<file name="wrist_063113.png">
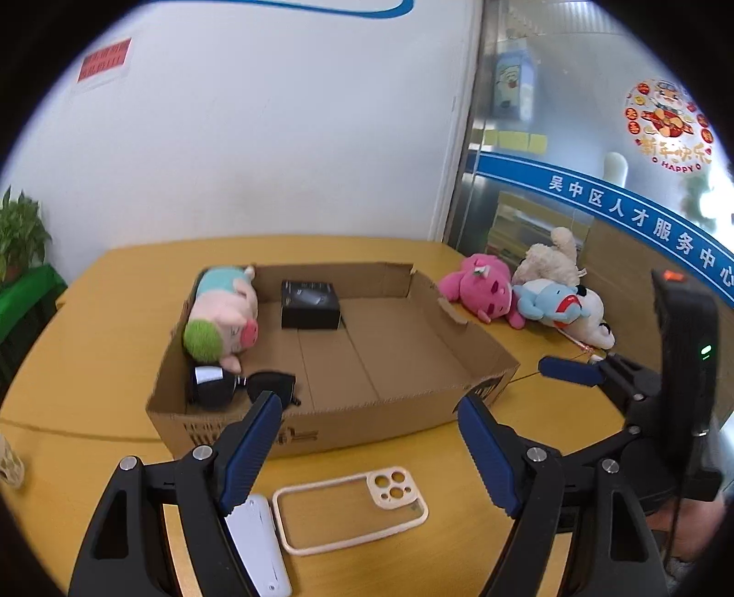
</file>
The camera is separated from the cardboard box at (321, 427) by 239mm.
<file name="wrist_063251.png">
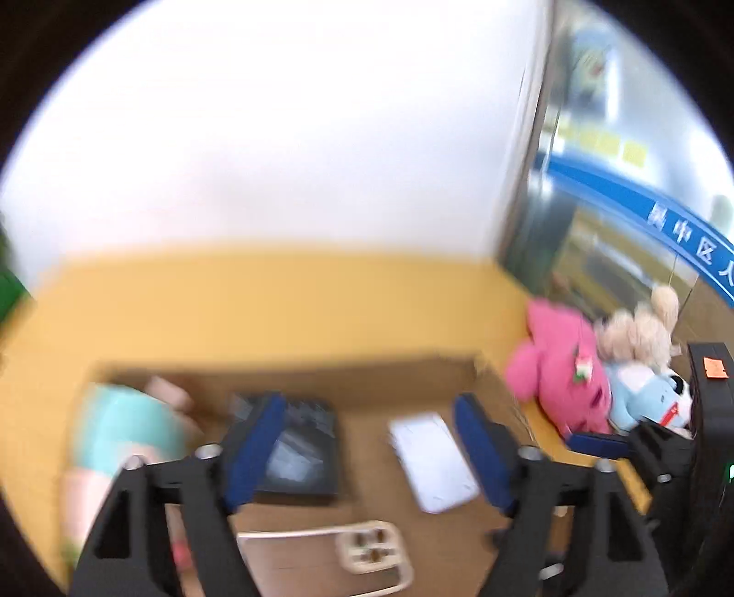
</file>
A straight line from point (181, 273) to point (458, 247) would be 729mm long.
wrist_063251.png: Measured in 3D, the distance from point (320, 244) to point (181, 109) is 485mm.
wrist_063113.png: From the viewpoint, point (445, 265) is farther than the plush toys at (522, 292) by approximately 273mm.
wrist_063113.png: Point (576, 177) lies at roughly 563mm from the camera.
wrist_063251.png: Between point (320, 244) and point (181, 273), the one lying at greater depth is point (320, 244).
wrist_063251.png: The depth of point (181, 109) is 370mm.
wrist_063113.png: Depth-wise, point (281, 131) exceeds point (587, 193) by 147mm.
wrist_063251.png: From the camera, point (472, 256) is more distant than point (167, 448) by 645mm.
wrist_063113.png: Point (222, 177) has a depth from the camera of 703mm.
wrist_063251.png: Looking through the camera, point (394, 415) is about 324mm away.
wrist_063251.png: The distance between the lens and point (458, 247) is 768mm.
